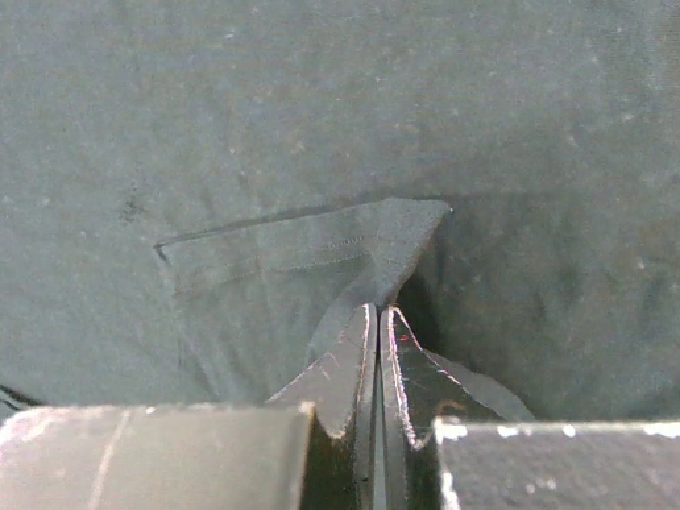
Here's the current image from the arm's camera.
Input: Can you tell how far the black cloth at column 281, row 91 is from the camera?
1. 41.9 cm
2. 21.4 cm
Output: 2
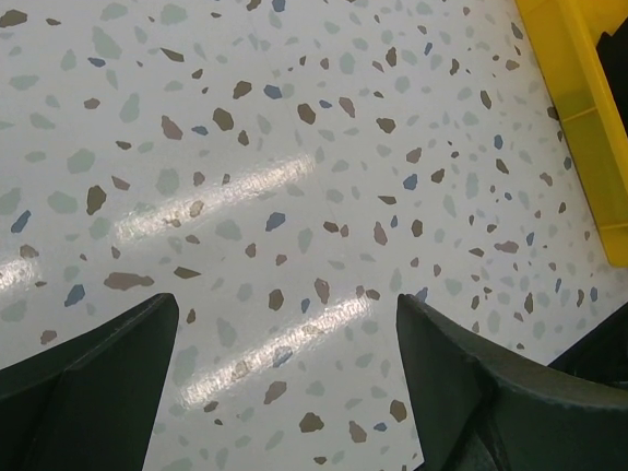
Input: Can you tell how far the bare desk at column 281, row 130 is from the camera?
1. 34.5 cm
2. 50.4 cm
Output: 1
